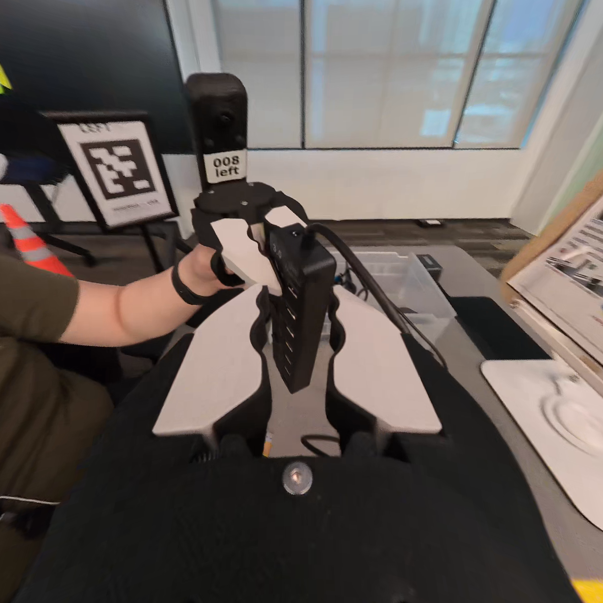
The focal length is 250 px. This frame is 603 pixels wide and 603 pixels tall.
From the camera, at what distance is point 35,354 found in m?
0.362

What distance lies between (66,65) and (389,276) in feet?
5.266

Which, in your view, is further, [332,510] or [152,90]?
[152,90]

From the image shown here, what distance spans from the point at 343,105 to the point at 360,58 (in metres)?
0.346

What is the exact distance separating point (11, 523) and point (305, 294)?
0.456 m

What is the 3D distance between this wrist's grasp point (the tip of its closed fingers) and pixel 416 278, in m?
0.444

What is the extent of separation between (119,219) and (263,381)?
38.37 inches

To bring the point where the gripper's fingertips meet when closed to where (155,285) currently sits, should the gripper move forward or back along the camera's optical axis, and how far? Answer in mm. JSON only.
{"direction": "forward", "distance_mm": 229}

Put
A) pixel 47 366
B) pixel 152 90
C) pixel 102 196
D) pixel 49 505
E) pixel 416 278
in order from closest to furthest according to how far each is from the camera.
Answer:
pixel 49 505, pixel 47 366, pixel 416 278, pixel 102 196, pixel 152 90

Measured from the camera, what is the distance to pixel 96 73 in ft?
3.567

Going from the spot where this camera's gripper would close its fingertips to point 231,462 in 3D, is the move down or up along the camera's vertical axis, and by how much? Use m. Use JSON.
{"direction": "down", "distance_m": 0.040}

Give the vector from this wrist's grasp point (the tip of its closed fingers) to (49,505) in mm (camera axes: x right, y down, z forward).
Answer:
(-324, 270, 182)

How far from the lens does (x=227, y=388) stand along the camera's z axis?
0.239 ft

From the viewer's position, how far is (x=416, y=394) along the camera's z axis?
71 mm

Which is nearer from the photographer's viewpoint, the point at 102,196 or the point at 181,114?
the point at 102,196

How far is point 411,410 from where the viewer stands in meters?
0.067

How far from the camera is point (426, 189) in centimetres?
279.6

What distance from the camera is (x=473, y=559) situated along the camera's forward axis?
1.59 inches

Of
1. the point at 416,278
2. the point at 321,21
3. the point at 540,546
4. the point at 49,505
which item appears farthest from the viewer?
the point at 321,21

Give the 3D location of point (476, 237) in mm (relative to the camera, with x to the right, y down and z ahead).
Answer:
(1850, -672, 2673)

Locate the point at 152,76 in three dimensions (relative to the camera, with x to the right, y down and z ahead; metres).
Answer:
(-0.647, -0.974, 1.097)

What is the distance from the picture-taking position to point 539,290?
32.8 cm

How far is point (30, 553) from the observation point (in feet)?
1.038

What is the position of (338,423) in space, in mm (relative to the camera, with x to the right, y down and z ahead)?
(11, 36, 75)

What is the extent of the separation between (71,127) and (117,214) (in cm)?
22.7

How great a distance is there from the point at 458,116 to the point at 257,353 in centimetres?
338.3

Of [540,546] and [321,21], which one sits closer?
[540,546]
